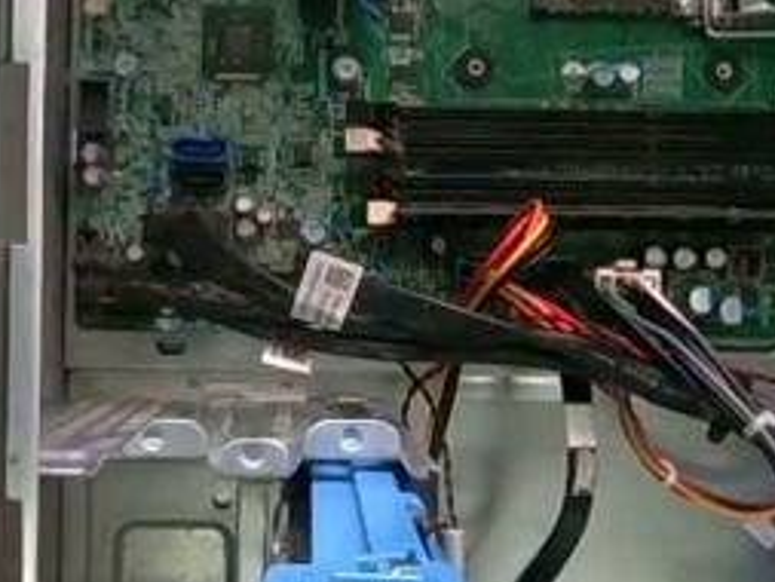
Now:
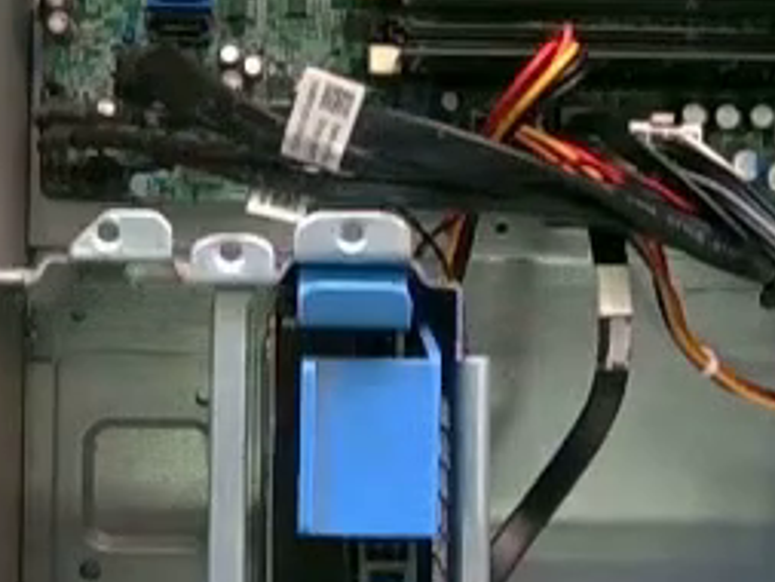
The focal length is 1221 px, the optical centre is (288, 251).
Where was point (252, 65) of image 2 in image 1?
[264, 215]
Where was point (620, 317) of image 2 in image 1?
[585, 448]
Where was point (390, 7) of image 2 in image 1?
[386, 163]
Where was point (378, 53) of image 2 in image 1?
[375, 208]
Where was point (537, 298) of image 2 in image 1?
[516, 413]
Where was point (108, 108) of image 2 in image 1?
[137, 253]
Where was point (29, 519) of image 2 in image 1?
out of view
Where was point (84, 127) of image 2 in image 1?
[118, 281]
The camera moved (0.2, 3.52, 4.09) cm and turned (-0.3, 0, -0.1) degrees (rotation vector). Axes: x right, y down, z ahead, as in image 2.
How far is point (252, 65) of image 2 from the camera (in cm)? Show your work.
In image 1: (264, 215)
Lens distortion: small
Corrected for the turn = (264, 215) rotated by (0.3, 0, 0.1) degrees = (264, 209)
Parallax in y = 209 - 65 = 144 px
Pixels from centre = 209 - 251 = -42 px
Depth = (focal length · move down - pixels from centre · move ahead) / parallax = (1221 · 3.52 - (-42) · 4.09) / 144 = (4297.92 - (-171.78)) / 144 = 4469.7 / 144 = 31.0 cm
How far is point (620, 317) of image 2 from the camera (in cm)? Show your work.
In image 1: (585, 448)
Lens distortion: small
Corrected for the turn = (585, 448) rotated by (0.3, 0, 0.1) degrees = (584, 442)
Parallax in y = 442 - 317 = 125 px
Pixels from centre = 442 - 251 = 191 px
Depth = (focal length · move down - pixels from centre · move ahead) / parallax = (1221 · 3.52 - 191 · 4.09) / 125 = (4297.92 - 781.19) / 125 = 3516.73 / 125 = 28.1 cm
